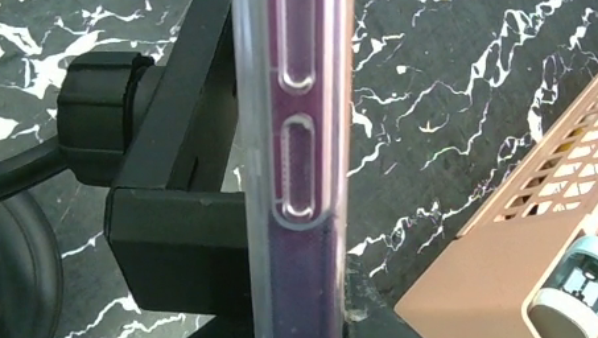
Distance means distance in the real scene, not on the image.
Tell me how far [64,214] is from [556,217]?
230 millimetres

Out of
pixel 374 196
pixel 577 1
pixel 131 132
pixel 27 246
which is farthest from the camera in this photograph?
pixel 577 1

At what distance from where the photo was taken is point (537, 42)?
418 millimetres

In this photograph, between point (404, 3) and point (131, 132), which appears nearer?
point (131, 132)

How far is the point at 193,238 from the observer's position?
97 millimetres

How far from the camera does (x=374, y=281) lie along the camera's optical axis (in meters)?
0.303

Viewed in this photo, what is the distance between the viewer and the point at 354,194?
0.308 m

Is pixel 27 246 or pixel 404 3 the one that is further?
pixel 404 3

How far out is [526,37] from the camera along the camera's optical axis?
41.2 cm

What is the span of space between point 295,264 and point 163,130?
5.2 centimetres

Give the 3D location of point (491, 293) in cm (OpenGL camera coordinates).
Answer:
(8.8, -5.7, -25.3)

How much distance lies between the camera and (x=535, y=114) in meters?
0.399

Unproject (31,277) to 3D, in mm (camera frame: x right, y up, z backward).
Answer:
(-100, -41, -220)

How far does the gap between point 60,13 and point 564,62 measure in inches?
13.92

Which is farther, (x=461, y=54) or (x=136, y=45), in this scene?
(x=461, y=54)

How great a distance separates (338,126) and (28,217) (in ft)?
0.638

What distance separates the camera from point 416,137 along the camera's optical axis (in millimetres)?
338

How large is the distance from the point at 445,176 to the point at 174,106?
25.6 centimetres

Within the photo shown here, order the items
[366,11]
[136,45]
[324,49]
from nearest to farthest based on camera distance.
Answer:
[324,49]
[136,45]
[366,11]

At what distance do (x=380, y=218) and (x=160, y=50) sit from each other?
0.142m

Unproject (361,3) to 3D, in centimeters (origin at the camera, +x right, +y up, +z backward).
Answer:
(3.7, 9.7, -33.8)

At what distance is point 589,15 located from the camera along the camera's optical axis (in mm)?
463

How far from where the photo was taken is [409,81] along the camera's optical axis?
34.5 centimetres
